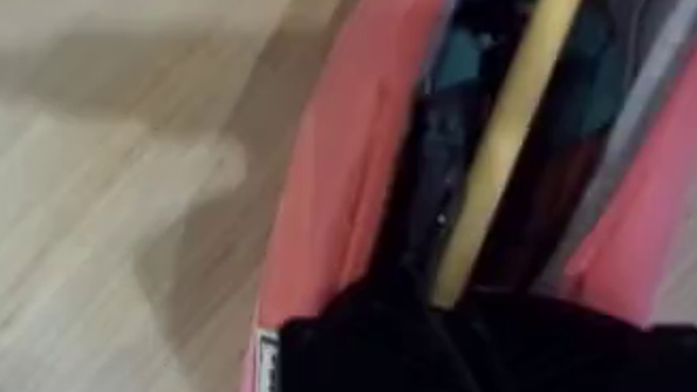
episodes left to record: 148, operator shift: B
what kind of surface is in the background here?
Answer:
Light wood-grain surface
Which has the larger depth value, point (623, 218) or point (105, 135)?
Answer:
point (105, 135)
Depth to the point at (521, 92), please. Answer in cm. No need to be exact.
Answer:
20
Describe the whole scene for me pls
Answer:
A blurry close-up looks down into an open pinkish-red case or pouch on a light wood-grain surface. A long yellow stick-like item lies in the opening among dark and teal things that are hard to make out. A black shape, probably part of the gripper, covers the bottom edge, and shadows fall on the wood to the left.
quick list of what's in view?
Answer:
An open pinkish-red case or pouch, a long yellow stick-like item, some dark and teal items inside, a small white tag and a black shape at the bottom edge.
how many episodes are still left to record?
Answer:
148 episodes
